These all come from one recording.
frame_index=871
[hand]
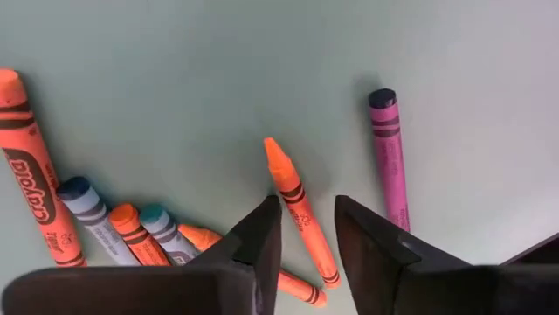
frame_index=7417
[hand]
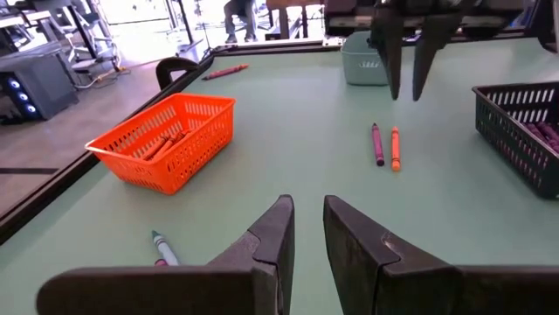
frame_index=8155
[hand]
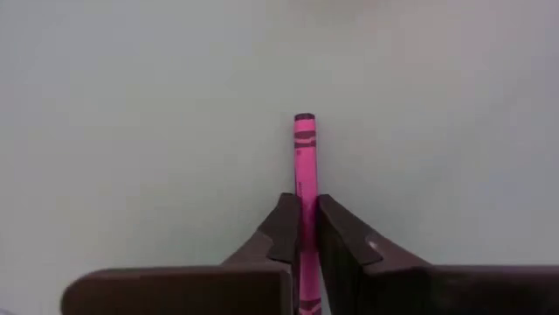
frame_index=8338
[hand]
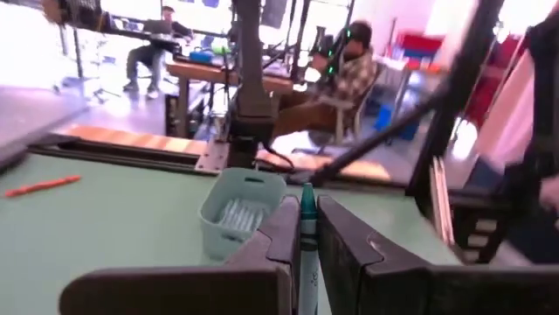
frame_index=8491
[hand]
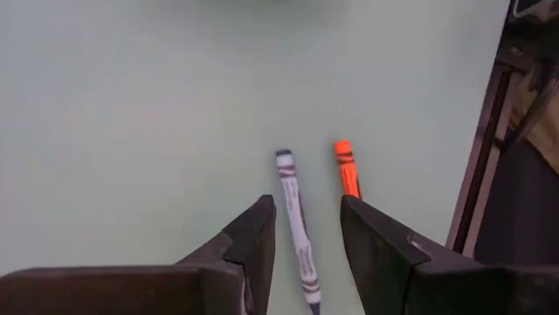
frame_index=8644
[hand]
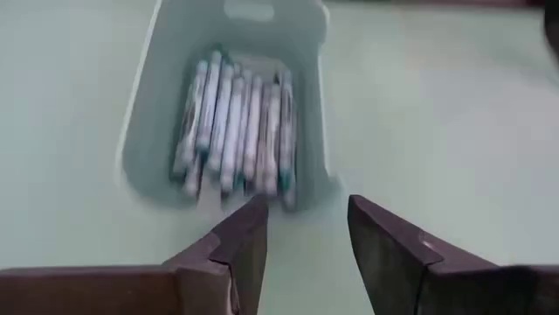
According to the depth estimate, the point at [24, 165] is 16.8 cm from the camera.
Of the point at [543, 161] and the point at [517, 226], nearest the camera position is the point at [517, 226].
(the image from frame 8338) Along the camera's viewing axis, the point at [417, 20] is 317.1 cm out.
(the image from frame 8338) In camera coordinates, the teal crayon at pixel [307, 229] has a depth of 9.5 cm.
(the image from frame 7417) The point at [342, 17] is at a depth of 28.7 cm.
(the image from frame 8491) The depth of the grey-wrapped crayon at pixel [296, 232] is 16.1 cm.
